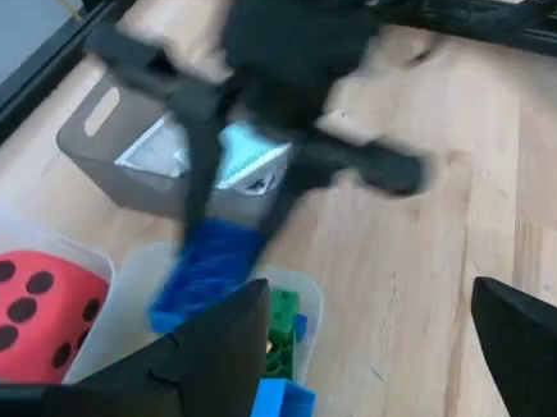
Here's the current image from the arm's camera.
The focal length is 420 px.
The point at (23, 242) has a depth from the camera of 12.9 inches.
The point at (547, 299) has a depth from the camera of 13.3 inches.
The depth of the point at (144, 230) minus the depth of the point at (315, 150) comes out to 7.7 inches.
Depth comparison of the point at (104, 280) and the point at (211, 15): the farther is the point at (211, 15).
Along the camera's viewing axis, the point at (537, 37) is 20.0 inches out.
